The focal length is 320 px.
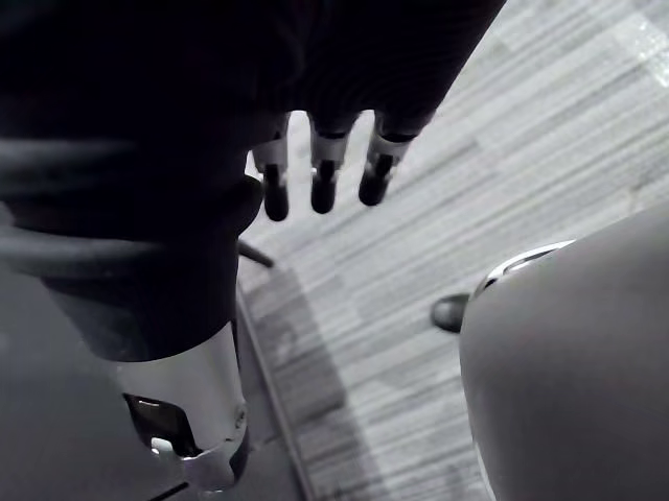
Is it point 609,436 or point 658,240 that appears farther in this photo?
point 658,240

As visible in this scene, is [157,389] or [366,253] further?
[366,253]

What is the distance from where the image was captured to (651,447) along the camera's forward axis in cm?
10.5

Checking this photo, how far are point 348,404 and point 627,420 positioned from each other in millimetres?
498

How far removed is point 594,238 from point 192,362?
19.5 centimetres

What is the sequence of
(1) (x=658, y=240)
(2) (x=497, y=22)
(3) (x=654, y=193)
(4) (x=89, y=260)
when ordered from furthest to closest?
(2) (x=497, y=22), (3) (x=654, y=193), (1) (x=658, y=240), (4) (x=89, y=260)

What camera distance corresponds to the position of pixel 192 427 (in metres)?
0.084

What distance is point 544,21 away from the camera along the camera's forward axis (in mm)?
538

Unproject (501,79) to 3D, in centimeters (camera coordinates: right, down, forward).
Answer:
(30.6, -31.8, 55.2)

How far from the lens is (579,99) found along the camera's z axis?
498 mm

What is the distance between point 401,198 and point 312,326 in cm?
29.9

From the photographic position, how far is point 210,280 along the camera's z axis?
0.220ft

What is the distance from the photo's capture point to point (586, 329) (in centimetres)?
12.9

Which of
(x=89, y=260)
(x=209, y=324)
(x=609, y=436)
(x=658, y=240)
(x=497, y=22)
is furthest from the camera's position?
(x=497, y=22)

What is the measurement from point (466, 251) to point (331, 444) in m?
0.414

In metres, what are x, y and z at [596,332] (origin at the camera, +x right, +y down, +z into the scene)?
(0.109, 0.029, 0.127)

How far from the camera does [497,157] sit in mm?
534

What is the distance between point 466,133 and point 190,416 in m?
0.618

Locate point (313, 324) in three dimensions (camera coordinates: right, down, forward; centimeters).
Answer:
(-2.7, 12.4, 61.7)

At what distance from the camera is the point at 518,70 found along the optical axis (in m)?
0.542

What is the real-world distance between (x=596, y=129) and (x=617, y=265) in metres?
0.493

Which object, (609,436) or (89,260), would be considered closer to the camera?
(89,260)

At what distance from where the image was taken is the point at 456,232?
1.770 ft
